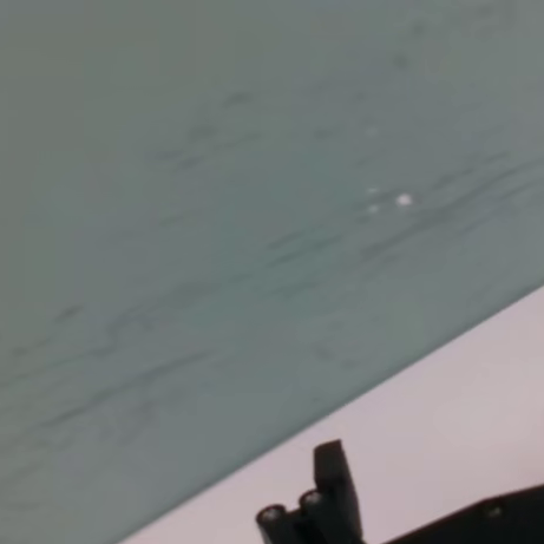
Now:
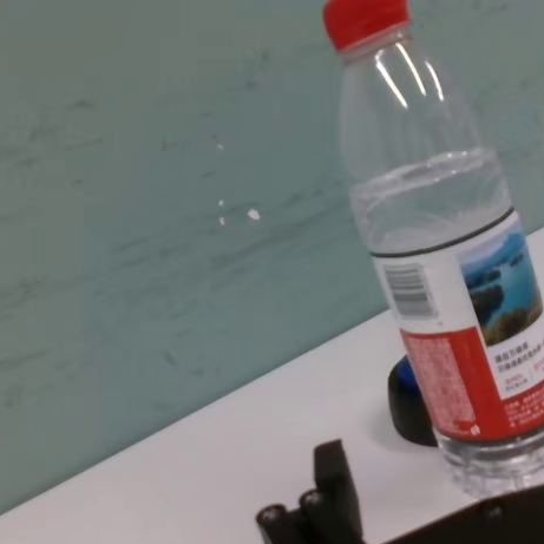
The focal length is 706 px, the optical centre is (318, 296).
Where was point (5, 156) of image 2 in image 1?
[165, 155]
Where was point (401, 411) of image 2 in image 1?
out of view
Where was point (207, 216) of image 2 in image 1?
[355, 205]
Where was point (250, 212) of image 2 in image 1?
[401, 198]
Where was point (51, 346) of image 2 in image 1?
[211, 343]
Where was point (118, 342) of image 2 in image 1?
[273, 337]
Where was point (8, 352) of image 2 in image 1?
[173, 351]
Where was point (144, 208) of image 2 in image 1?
[297, 200]
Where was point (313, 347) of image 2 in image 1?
[459, 333]
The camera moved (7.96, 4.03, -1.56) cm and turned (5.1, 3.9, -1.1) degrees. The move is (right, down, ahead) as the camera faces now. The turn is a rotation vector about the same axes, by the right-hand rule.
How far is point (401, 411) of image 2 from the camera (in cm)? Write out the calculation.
Match in image 1: out of view, so can't triangulate
Depth ~ 40.2 cm
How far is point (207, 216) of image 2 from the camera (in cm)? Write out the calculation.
Match in image 1: (355, 205)
Lens distortion: small
With the camera's turn undone = (355, 205) rotated by (-5.1, -3.9, 1.1) degrees = (308, 269)
Disparity in x = 308 - 207 = 101 px
Pixels from centre = 308 - 318 = -10 px
Depth = (focal length * move right - pixels from centre * move ahead) / disparity = (706 * 7.96 - (-10) * (-1.56)) / 101 = (5619.76 - 15.6) / 101 = 5604.16 / 101 = 55.5 cm
